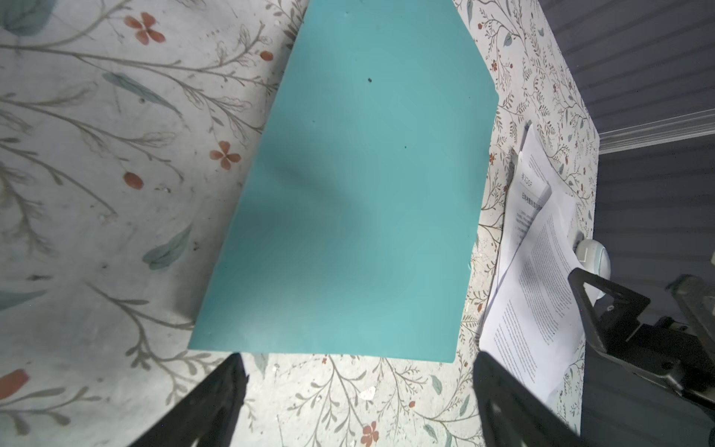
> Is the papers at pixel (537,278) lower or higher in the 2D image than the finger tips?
higher
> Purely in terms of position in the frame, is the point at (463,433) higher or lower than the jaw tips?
lower
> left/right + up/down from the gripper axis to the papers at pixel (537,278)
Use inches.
11.2 inches right, then 6.3 inches down
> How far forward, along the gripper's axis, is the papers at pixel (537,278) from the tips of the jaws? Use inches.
about 9.9 inches
